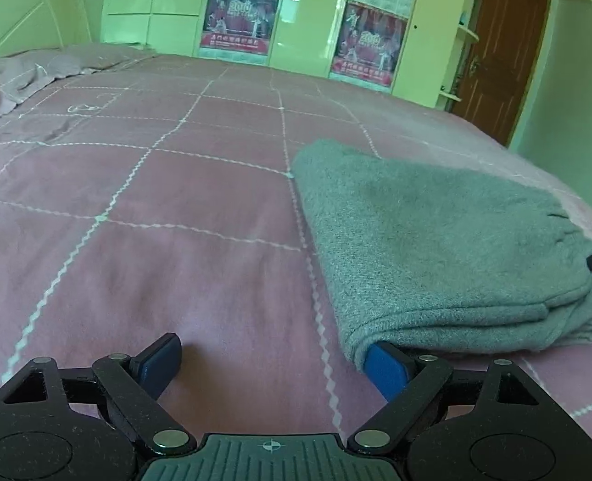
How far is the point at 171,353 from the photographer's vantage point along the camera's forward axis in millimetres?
119

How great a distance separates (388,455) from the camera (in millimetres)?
58

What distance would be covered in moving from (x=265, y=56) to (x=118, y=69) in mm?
1043

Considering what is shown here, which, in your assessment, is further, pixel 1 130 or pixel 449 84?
pixel 449 84

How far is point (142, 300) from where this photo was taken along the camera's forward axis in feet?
0.526

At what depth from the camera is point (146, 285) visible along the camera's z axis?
0.170 metres

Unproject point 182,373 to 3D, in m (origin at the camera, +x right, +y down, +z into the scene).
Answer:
(-0.048, 0.057, 0.134)

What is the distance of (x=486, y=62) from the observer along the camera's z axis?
7.027ft

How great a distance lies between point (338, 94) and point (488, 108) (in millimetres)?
2158

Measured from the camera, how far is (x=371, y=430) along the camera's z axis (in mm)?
64

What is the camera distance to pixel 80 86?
0.538m

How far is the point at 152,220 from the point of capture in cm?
22.4

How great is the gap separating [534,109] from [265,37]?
2376 mm

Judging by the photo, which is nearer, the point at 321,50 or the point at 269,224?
the point at 269,224

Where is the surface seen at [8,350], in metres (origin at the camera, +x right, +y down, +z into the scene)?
(-0.129, 0.048, 0.110)

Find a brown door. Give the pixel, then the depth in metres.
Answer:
[502, 46], 2.062 metres

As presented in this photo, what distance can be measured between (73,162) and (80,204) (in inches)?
3.58

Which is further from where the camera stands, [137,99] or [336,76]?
[336,76]

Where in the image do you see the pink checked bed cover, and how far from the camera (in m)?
(112,215), 0.218 m

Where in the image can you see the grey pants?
(438, 252)
